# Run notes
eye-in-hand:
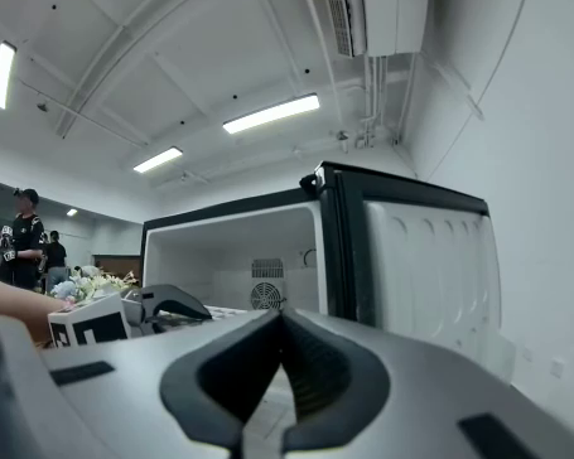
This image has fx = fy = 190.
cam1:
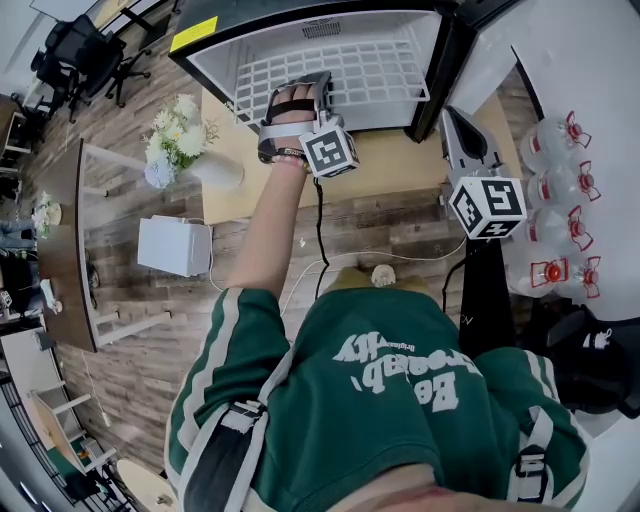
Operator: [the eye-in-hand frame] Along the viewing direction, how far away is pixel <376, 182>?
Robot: around 18 centimetres
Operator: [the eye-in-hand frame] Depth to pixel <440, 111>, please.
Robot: around 147 centimetres
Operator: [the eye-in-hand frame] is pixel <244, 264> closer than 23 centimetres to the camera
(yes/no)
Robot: no
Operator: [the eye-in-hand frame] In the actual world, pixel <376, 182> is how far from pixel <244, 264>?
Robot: around 39 centimetres
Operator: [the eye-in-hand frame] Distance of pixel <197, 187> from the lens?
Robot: around 414 centimetres
